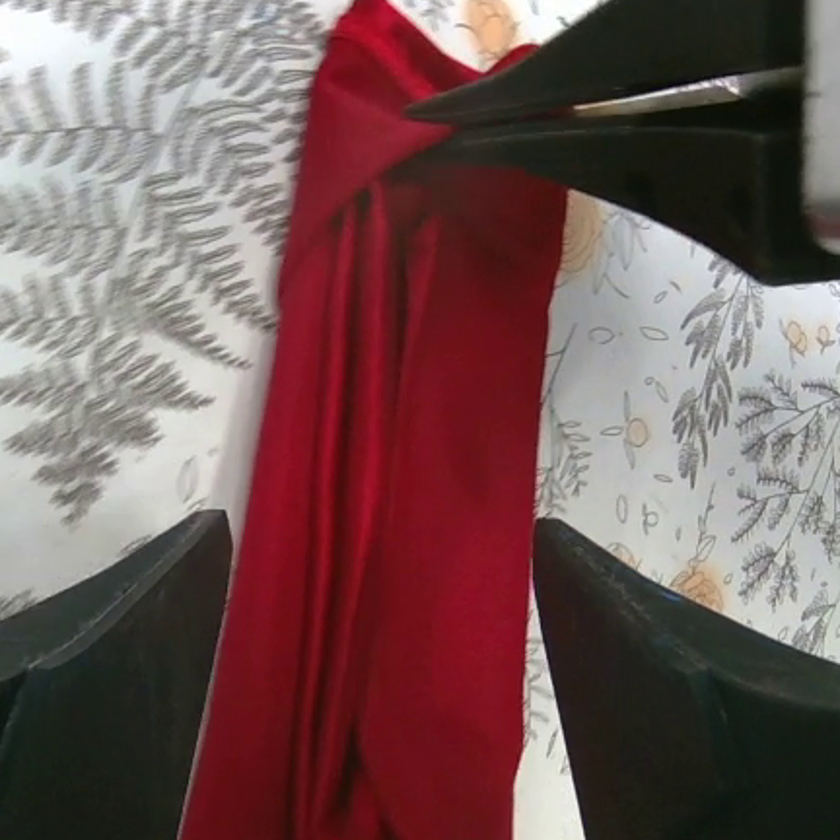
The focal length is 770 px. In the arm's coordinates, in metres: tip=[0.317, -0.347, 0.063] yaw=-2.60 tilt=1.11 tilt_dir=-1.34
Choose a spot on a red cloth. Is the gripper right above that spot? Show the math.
Red cloth: at (358, 753)
Going straight down, the gripper lands at: (309, 535)
Offset right in the image ≈ 0.014 m
Offset up in the image ≈ -0.050 m
Image right, in the arm's axes = (cos(yaw), sin(yaw)) = (cos(-2.60), sin(-2.60)) = (-0.857, -0.516)
Image up, in the arm's axes = (-sin(yaw), cos(yaw)) = (0.516, -0.857)
Move = offset right × image right + offset up × image up = 0.014 × (-0.857, -0.516) + (-0.050) × (0.516, -0.857) = (-0.038, 0.036) m
New position = tip + move = (0.317, -0.347) + (-0.038, 0.036) = (0.279, -0.311) m
Length of the move = √((-0.038)² + 0.036²) = 0.052 m
Lined up (within 0.02 m)? 0.052 ≥ 0.02, so no
